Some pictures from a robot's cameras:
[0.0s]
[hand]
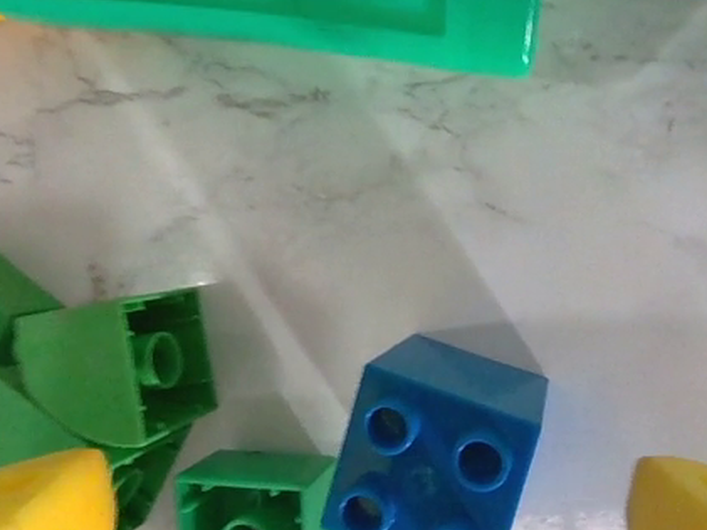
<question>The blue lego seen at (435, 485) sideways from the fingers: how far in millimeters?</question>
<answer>11 to the right</answer>
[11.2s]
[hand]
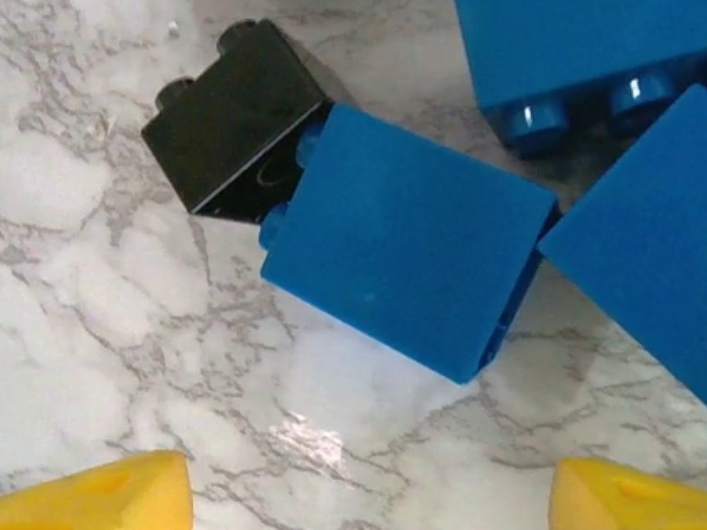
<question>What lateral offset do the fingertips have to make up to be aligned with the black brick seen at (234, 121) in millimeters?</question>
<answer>24 to the left</answer>
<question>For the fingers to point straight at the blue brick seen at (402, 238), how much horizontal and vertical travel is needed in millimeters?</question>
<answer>5 to the right; 28 up</answer>
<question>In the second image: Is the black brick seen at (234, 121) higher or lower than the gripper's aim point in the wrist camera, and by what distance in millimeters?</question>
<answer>42 up</answer>
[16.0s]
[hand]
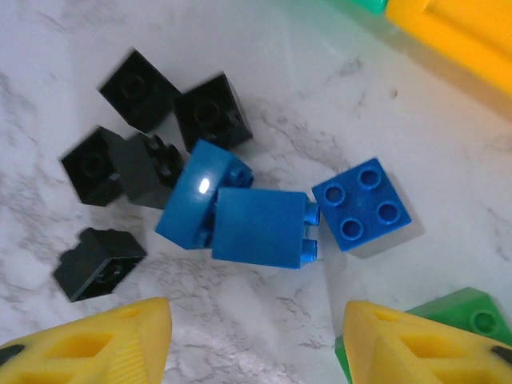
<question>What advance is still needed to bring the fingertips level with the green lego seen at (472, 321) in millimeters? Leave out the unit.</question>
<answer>17</answer>
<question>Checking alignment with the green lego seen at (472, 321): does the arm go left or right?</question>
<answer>right</answer>
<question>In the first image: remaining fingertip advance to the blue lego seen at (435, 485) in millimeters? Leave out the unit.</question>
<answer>14</answer>
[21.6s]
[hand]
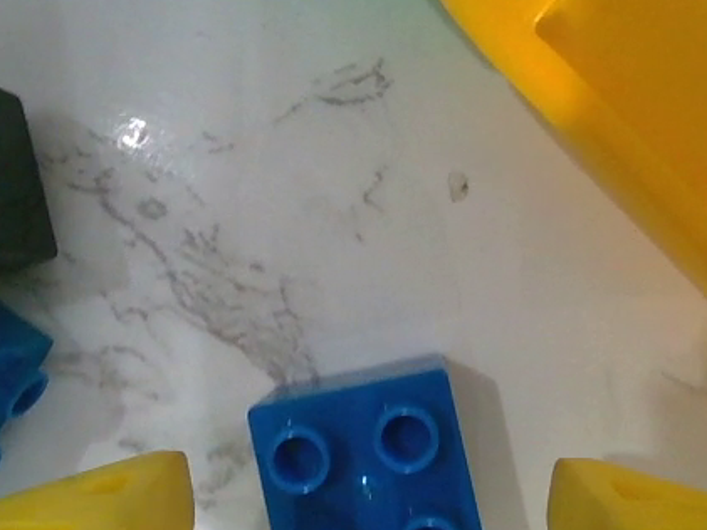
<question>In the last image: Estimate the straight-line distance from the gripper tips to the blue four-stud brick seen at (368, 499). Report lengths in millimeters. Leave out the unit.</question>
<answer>5</answer>
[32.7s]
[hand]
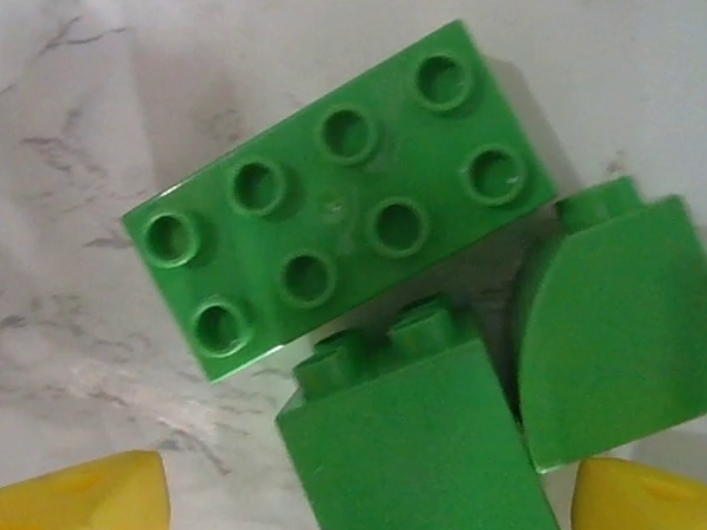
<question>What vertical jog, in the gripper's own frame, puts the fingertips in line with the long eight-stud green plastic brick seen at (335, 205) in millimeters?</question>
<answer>33 up</answer>
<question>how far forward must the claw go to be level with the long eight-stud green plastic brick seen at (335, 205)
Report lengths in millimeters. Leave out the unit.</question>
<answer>24</answer>
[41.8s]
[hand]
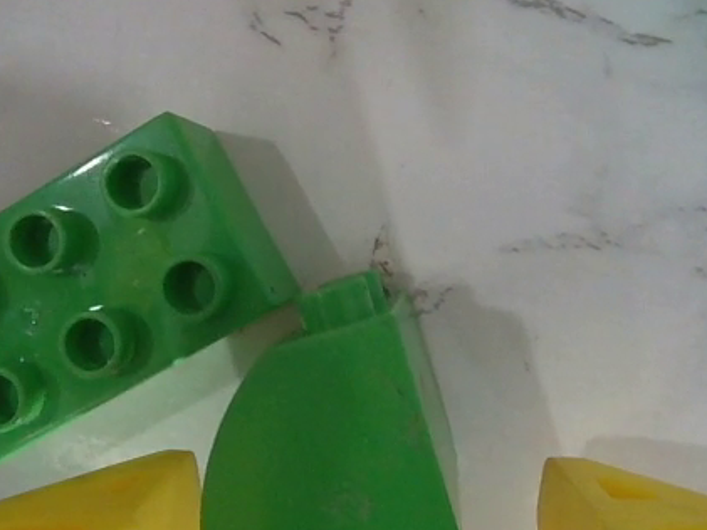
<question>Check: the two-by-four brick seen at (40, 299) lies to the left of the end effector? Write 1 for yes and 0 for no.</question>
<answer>1</answer>
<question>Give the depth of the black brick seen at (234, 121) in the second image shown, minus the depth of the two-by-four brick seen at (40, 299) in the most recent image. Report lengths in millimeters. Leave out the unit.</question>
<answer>22</answer>
